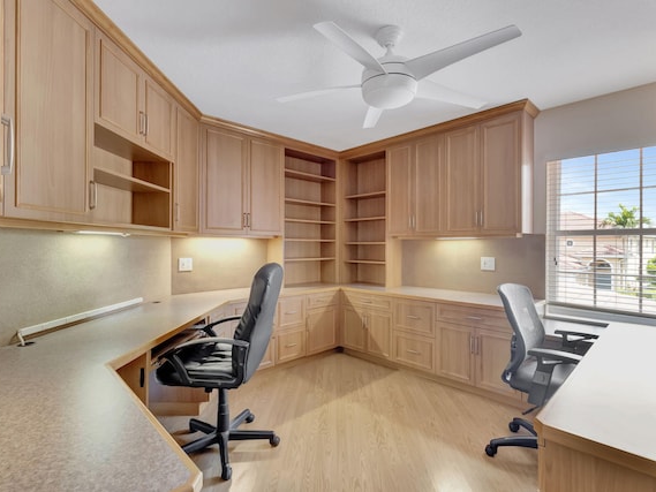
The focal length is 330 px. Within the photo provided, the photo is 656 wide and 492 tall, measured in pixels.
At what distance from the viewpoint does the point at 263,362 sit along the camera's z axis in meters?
3.27

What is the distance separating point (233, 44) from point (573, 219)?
9.68 feet

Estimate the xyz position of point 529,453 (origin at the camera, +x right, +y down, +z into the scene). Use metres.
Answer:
(1.26, 1.30, 2.06)

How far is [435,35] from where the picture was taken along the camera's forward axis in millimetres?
1827

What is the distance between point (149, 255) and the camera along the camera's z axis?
9.45ft

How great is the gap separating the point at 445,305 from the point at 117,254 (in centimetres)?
273

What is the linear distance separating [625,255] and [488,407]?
1.60 meters

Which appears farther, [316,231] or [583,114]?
[316,231]

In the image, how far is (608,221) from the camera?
2634mm

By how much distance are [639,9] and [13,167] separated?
2.92 metres

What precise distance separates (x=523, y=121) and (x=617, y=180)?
0.85 meters

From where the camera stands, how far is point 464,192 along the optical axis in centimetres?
314

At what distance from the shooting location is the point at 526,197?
113 inches

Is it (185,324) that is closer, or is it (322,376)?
(185,324)

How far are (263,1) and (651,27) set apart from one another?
207cm

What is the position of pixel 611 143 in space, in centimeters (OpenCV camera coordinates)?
(222, -80, 257)

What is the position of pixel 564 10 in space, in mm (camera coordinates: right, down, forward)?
(1185, -1179, 1649)

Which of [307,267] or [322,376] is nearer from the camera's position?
[322,376]

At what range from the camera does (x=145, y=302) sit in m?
2.78

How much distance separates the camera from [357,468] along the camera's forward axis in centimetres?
193

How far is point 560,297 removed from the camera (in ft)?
9.47

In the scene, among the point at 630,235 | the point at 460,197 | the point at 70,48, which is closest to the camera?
the point at 70,48

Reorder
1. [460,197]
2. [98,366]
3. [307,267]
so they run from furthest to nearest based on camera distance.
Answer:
[307,267] > [460,197] > [98,366]
